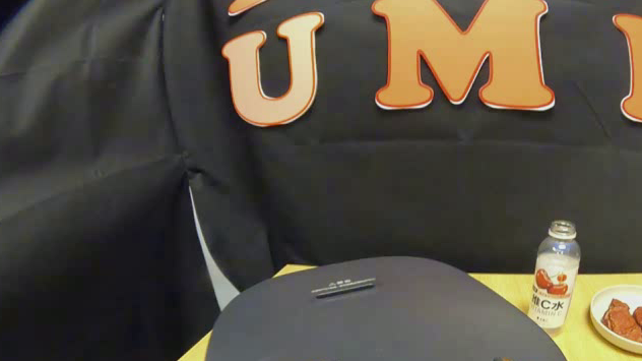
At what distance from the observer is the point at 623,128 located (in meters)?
0.42

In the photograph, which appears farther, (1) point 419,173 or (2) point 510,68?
(1) point 419,173

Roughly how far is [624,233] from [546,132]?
11.78 inches

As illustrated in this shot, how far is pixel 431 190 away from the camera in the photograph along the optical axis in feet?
2.10

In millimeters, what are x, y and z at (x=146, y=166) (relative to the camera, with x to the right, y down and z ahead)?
(-490, -68, 818)

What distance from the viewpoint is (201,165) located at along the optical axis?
952mm

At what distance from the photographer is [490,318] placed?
6.42 inches

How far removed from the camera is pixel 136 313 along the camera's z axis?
2.339 ft

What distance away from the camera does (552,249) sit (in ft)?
1.13

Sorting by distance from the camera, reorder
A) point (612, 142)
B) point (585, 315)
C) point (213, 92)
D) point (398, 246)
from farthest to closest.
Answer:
1. point (213, 92)
2. point (398, 246)
3. point (612, 142)
4. point (585, 315)

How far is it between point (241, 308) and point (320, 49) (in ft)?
2.12

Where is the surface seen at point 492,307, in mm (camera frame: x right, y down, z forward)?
(110, 93, 174)

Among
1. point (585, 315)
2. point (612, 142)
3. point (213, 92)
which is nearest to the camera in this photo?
point (585, 315)

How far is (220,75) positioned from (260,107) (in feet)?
0.69

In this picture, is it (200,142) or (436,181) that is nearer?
(436,181)

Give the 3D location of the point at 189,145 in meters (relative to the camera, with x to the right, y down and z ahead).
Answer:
(-0.406, -0.132, 0.941)

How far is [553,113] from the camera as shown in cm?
48.9

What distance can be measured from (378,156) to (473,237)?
283mm

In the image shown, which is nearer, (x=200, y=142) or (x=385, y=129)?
(x=385, y=129)

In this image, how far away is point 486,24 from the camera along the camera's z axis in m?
0.52

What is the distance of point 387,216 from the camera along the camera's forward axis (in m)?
0.70

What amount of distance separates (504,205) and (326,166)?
0.40 m

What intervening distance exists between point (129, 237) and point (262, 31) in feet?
2.19
